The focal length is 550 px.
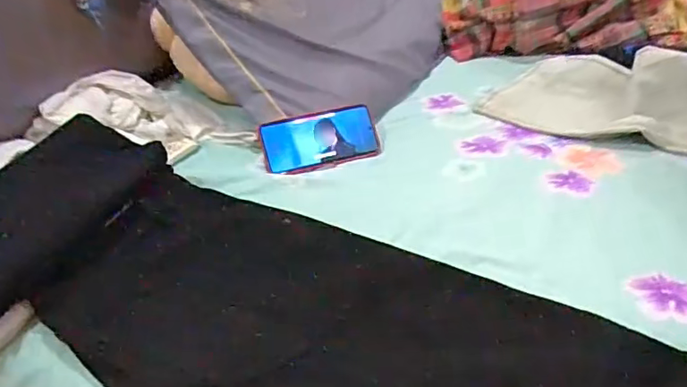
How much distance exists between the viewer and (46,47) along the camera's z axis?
75.3 centimetres

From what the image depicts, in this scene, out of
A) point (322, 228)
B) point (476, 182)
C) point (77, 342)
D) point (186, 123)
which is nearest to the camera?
point (77, 342)

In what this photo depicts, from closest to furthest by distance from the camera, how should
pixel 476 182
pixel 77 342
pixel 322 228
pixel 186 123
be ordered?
pixel 77 342 → pixel 322 228 → pixel 476 182 → pixel 186 123

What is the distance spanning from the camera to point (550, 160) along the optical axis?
714mm

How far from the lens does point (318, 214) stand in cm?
59.5

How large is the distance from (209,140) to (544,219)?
0.455 meters

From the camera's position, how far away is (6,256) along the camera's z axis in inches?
20.75

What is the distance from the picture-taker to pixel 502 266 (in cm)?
54.8

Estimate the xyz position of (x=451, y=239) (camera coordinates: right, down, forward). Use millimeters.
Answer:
(114, 49, 580)

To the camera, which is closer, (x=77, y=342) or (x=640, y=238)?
(x=77, y=342)

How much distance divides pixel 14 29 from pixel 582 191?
754 millimetres

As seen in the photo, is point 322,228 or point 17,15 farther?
point 17,15

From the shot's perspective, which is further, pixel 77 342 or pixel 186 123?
pixel 186 123

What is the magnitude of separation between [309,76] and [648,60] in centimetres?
49.1

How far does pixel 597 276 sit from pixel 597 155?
234 mm

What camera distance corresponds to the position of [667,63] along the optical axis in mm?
765

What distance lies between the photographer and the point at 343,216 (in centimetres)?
59.6

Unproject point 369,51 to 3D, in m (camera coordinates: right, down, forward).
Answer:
(0.041, -0.221, 0.850)

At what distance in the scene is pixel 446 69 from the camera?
940 mm

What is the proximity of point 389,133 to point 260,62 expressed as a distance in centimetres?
20.5

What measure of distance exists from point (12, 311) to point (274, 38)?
0.477 metres

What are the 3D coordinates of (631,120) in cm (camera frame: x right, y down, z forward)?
(38.9, -9.8, 73.7)

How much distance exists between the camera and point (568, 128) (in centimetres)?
76.8
